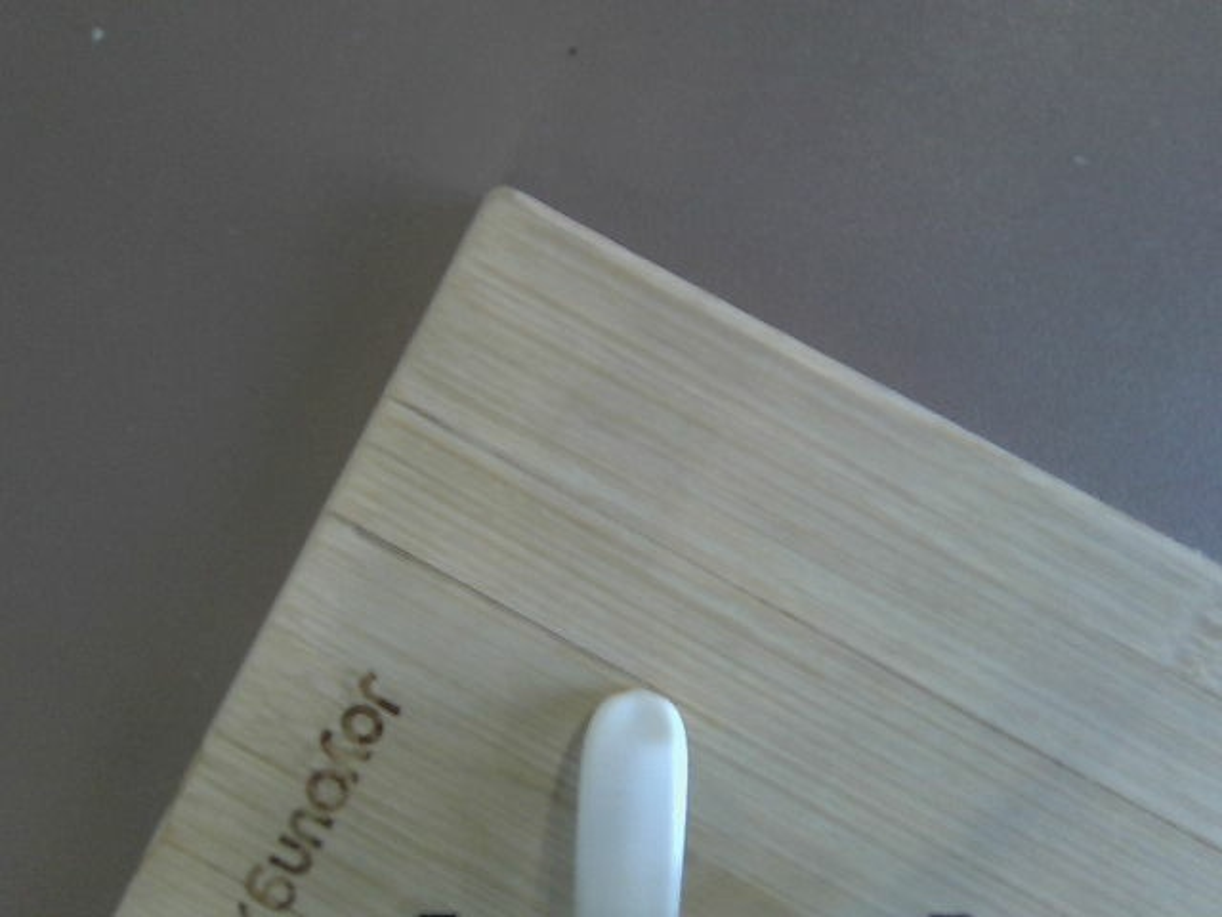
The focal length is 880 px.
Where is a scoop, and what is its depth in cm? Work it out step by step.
Position in the image: (634, 753)
Edge pixels: (579, 802), (686, 805)
Span in the image = sqrt((686 - 579)^2 + (805 - 802)^2) = 107 px
Real span ≈ 1.7 cm
Distance from the camera = focal length * real span / span in the image = 880 * 1.7 / 107 = 14.0 cm
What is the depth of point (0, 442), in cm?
17.2
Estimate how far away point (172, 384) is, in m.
0.169
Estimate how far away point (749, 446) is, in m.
0.148
